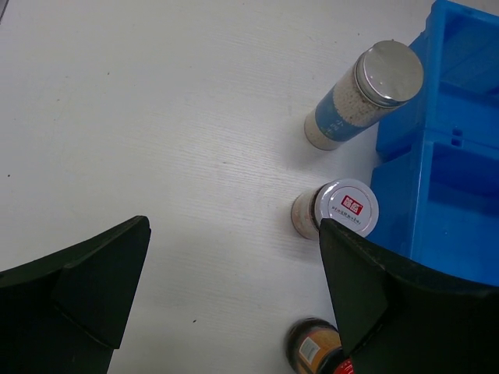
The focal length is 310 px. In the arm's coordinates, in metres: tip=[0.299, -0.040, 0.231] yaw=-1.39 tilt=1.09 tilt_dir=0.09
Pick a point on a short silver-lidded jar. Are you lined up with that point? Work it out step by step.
Short silver-lidded jar: pixel (343, 209)
Going straight down, the gripper lands at: (209, 239)
Offset right in the image ≈ 0.122 m
Offset up in the image ≈ 0.026 m
Image right, in the arm's axes = (cos(yaw), sin(yaw)) = (cos(-1.39), sin(-1.39)) = (0.180, -0.984)
Image up, in the arm's axes = (-sin(yaw), cos(yaw)) = (0.984, 0.180)
Move = offset right * image right + offset up * image up = 0.122 * (0.180, -0.984) + 0.026 * (0.984, 0.180) = (0.048, -0.115) m
New position = tip + move = (0.299, -0.040) + (0.048, -0.115) = (0.347, -0.155) m
Distance to move = sqrt(0.048^2 + (-0.115)^2) = 0.125 m
Lined up (within 0.02 m)? 0.125 >= 0.02, so no
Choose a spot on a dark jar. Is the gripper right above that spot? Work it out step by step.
Dark jar: pixel (316, 351)
Going straight down, the gripper lands at: (209, 239)
Offset right in the image ≈ 0.099 m
Offset up in the image ≈ -0.105 m
Image right, in the arm's axes = (cos(yaw), sin(yaw)) = (cos(-1.39), sin(-1.39)) = (0.180, -0.984)
Image up, in the arm's axes = (-sin(yaw), cos(yaw)) = (0.984, 0.180)
Move = offset right * image right + offset up * image up = 0.099 * (0.180, -0.984) + (-0.105) * (0.984, 0.180) = (-0.085, -0.116) m
New position = tip + move = (0.299, -0.040) + (-0.085, -0.116) = (0.214, -0.156) m
Distance to move = sqrt((-0.085)^2 + (-0.116)^2) = 0.144 m
Lined up (within 0.02 m)? 0.144 >= 0.02, so no
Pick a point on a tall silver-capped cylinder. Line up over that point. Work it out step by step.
Tall silver-capped cylinder: pixel (366, 93)
Going straight down, the gripper lands at: (209, 239)
Offset right in the image ≈ 0.125 m
Offset up in the image ≈ 0.120 m
Image right, in the arm's axes = (cos(yaw), sin(yaw)) = (cos(-1.39), sin(-1.39)) = (0.180, -0.984)
Image up, in the arm's axes = (-sin(yaw), cos(yaw)) = (0.984, 0.180)
Move = offset right * image right + offset up * image up = 0.125 * (0.180, -0.984) + 0.120 * (0.984, 0.180) = (0.141, -0.101) m
New position = tip + move = (0.299, -0.040) + (0.141, -0.101) = (0.440, -0.141) m
Distance to move = sqrt(0.141^2 + (-0.101)^2) = 0.173 m
Lined up before moving (within 0.02 m)? 0.173 >= 0.02, so no
